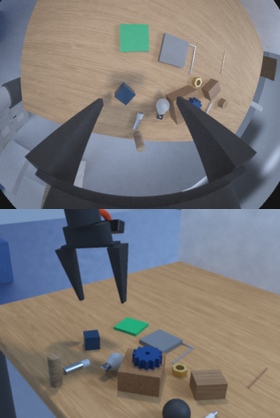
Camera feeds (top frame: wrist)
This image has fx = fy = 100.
> Calculate the end-effector-frame translation, excluding approach, that aligns the gripper with the bulb at (161, 108). Use mm.
52 millimeters right, 59 millimeters down
> What's the forward offset of the bulb at (161, 108) from the fingertips along the tool axis, in mm?
78 millimeters
> Given the wrist camera frame, should the end effector be moved up or down to point directly at the hex key at (192, 58)?
Up
> Determine, in the wrist camera frame, whether the TCP must shift up or down to point straight at the tile at (134, 38).
Up
